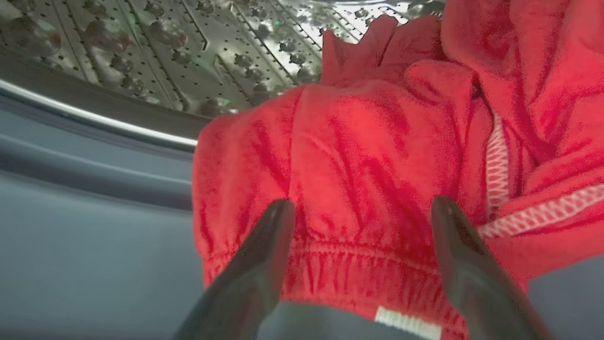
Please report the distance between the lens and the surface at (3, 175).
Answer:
Approx. 123 millimetres.
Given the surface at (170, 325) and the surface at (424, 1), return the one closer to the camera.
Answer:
The surface at (170, 325).
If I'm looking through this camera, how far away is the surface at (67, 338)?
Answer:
Approx. 111 millimetres.
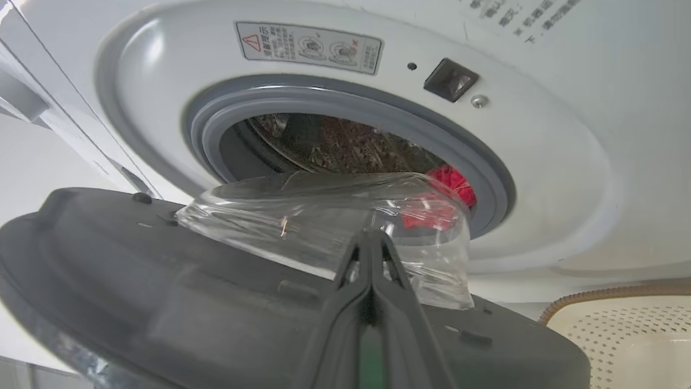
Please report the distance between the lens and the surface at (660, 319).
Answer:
Approx. 317 millimetres.
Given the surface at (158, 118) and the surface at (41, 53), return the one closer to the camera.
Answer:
The surface at (41, 53).
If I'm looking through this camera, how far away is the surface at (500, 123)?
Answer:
Approx. 169 millimetres.
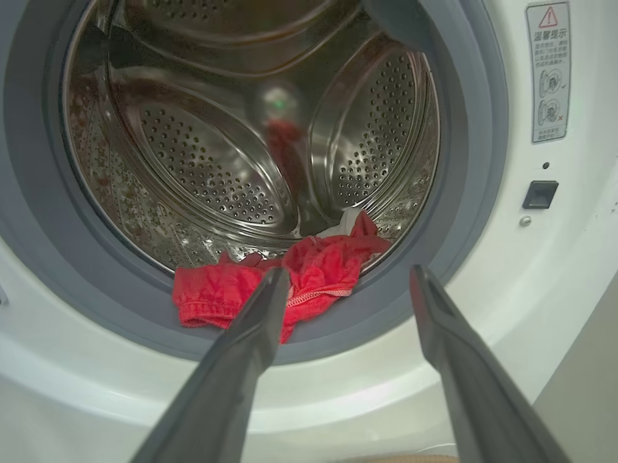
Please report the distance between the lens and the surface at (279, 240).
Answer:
Approx. 600 millimetres.
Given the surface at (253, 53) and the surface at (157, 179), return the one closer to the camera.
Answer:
The surface at (253, 53).
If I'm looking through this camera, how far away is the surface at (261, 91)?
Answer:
Approx. 489 millimetres.
